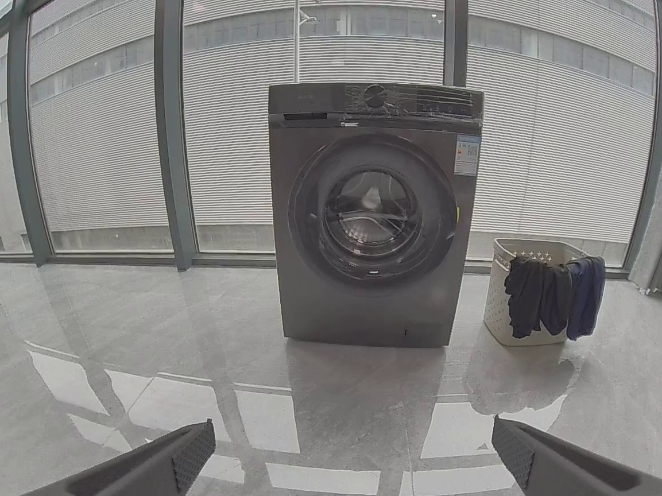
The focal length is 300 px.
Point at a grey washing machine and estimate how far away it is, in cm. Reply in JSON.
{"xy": [372, 164], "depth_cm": 78.0}
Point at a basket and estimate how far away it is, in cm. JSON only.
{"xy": [552, 253], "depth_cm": 110.3}
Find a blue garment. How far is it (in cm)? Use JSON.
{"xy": [586, 271], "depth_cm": 85.1}
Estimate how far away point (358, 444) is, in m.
0.68
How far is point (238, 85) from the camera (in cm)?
135.0
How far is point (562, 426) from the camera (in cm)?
67.1
